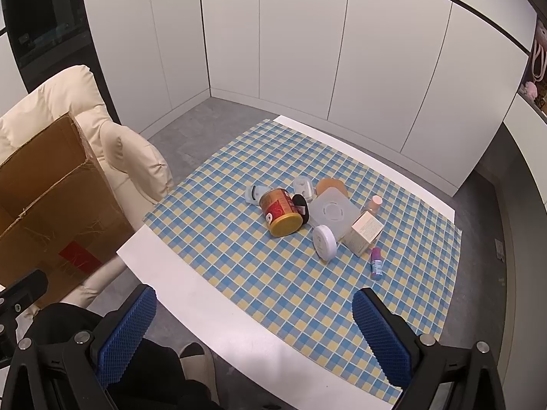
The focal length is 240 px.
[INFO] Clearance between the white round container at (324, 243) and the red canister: 0.024m
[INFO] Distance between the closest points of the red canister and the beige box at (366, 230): 0.075m
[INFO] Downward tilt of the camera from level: 52°
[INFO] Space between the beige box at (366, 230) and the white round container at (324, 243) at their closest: 0.036m
